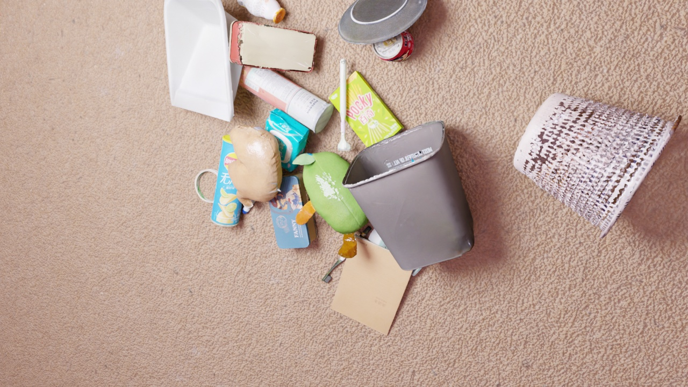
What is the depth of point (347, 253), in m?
1.135
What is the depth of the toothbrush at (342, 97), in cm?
103.1
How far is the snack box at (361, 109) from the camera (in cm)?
103.8
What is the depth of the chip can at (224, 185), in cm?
117.2
